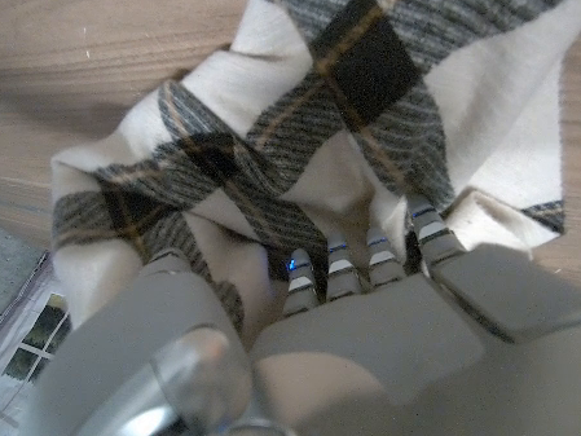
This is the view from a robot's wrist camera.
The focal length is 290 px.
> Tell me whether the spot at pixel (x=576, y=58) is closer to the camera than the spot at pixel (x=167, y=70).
Yes
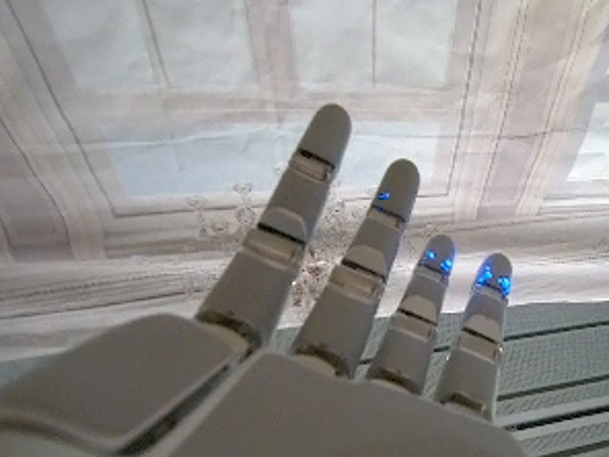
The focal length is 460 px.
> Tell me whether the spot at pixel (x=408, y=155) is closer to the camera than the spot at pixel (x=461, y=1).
No
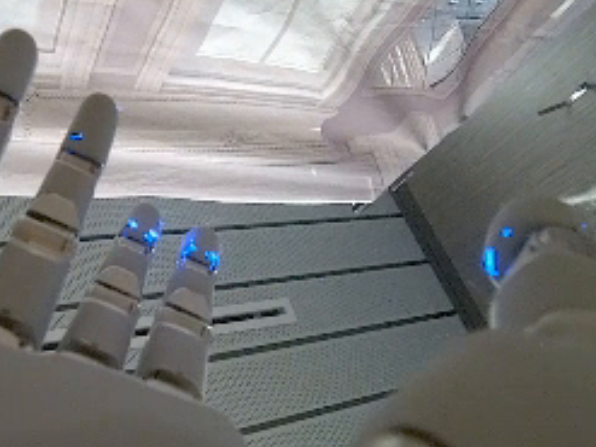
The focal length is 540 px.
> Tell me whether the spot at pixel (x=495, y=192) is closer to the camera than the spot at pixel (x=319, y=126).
No
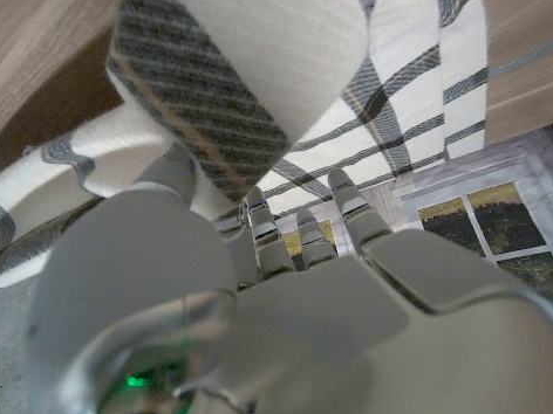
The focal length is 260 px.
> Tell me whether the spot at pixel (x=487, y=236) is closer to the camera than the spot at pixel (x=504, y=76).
No
